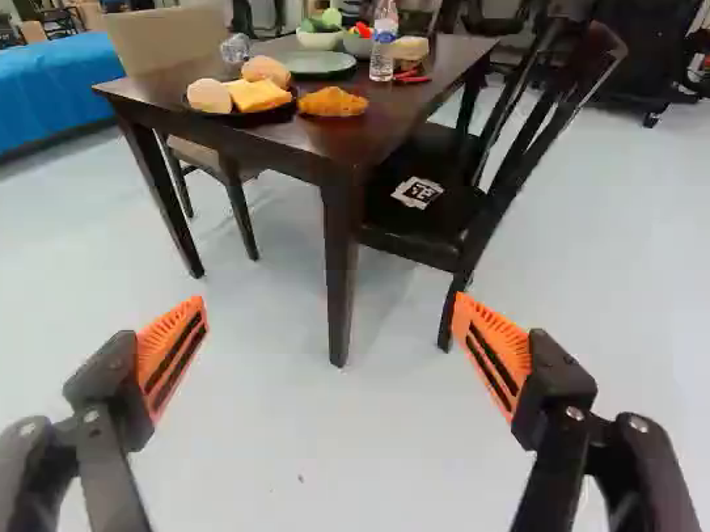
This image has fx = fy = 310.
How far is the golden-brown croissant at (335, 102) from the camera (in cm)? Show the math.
Actual size ~ 14.4 cm
Endpoints: (298, 102), (368, 102)
Size in pixels = 368 - 298 = 70 px
Depth = focal length * actual size / size in pixels = 310 * 14.4 / 70 = 63.8 cm
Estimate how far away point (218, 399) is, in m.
0.898
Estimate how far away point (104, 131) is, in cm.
235.5
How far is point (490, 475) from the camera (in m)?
0.778
